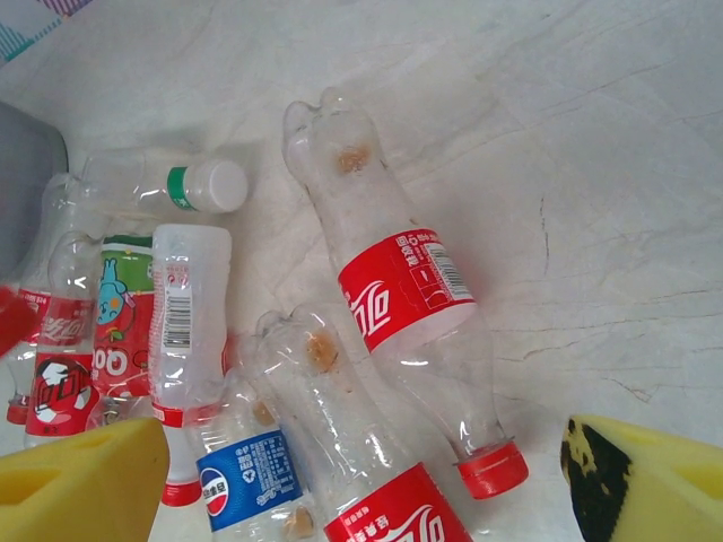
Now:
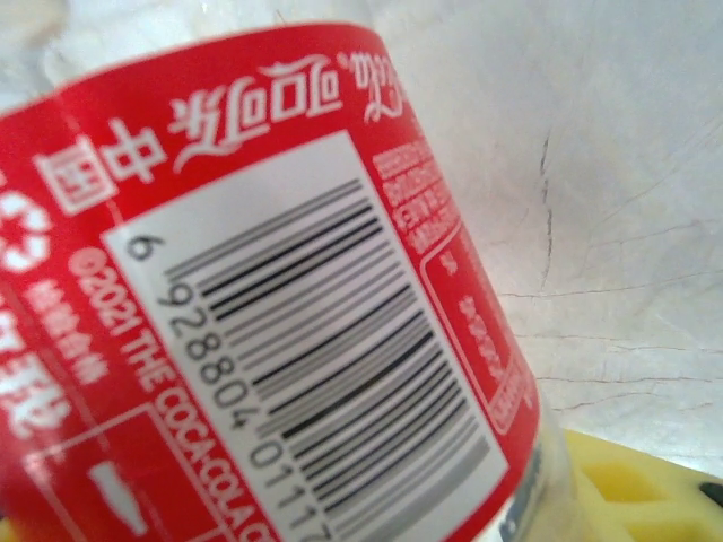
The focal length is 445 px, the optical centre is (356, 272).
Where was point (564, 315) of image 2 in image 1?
[558, 290]
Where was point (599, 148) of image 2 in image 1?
[570, 201]
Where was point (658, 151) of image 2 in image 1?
[599, 201]
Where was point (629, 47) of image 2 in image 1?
[580, 154]
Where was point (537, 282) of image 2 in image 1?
[541, 273]
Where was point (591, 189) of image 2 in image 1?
[567, 221]
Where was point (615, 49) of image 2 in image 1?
[573, 155]
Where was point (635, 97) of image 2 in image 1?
[585, 176]
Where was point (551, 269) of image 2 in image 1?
[549, 265]
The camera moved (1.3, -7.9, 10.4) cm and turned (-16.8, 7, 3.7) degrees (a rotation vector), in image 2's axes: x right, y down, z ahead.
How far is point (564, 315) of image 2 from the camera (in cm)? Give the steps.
Match in image 1: (558, 290)
Lens distortion: small
With the camera's turn undone = (558, 290) rotated by (16.8, -7, -3.7) degrees = (498, 148)
Shift in y = 148 − 315 = -167 px
Pixels from centre = 148 − 272 = -124 px
Depth = (focal length × move down − pixels from centre × move ahead) ÷ shift = (445 × (-7.9) − (-124) × 10.4) ÷ (-167) = (-3515.5 − (-1289.6)) ÷ (-167) = -2225.9 ÷ (-167) = 13.3 cm
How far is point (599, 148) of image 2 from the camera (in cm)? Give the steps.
Match in image 1: (570, 201)
Lens distortion: small
With the camera's turn undone = (570, 201) rotated by (16.8, -7, -3.7) degrees = (514, 51)
Shift in y = 51 − 148 = -97 px
Pixels from centre = 51 − 272 = -221 px
Depth = (focal length × move down − pixels from centre × move ahead) ÷ shift = (445 × (-7.9) − (-221) × 10.4) ÷ (-97) = (-3515.5 − (-2298.4)) ÷ (-97) = -1217.1 ÷ (-97) = 12.5 cm
